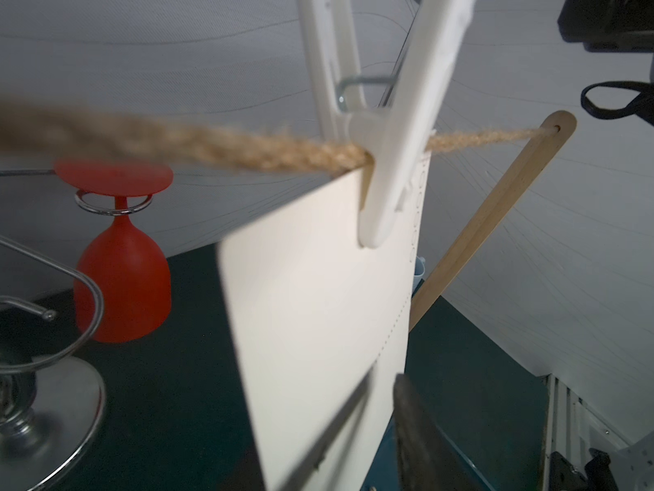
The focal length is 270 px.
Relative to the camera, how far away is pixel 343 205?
0.190ft

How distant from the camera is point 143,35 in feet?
1.027

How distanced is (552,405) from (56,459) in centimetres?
84.7

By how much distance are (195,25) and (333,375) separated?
420 mm

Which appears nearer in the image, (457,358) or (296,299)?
(296,299)

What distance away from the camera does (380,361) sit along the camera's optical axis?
0.109 metres

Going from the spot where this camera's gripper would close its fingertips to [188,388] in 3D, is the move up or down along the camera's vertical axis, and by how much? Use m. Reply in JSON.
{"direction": "down", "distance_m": 0.141}

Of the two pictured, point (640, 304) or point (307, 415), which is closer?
point (307, 415)

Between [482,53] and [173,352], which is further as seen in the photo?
[482,53]

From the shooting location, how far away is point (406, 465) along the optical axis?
0.069 m

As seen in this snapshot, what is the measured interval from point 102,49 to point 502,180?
43.9 cm

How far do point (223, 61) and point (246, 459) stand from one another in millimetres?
451

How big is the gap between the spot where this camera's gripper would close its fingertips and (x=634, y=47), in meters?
0.198

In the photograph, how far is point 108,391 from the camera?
1.247 ft

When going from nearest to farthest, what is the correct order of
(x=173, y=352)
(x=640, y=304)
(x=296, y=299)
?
(x=296, y=299)
(x=173, y=352)
(x=640, y=304)

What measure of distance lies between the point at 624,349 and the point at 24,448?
0.979 meters

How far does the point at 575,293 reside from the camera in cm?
58.1

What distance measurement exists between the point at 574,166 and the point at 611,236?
15.3 cm

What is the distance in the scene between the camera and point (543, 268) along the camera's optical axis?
612 mm

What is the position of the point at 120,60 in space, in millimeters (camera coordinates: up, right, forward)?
(190, -224, 313)

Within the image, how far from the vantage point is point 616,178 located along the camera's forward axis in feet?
1.591

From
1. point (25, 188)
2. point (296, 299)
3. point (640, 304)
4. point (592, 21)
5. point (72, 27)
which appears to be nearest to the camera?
point (296, 299)

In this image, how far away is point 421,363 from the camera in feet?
1.843

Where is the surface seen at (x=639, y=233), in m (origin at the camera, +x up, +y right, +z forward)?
(0.022, 0.606, 0.484)

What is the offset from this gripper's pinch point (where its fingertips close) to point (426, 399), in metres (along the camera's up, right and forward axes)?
(-0.223, 0.182, 0.413)

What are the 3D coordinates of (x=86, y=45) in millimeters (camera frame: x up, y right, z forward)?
(186, -238, 286)

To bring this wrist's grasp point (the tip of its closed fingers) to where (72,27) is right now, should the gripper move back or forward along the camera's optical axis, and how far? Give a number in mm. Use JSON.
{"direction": "forward", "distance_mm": 175}
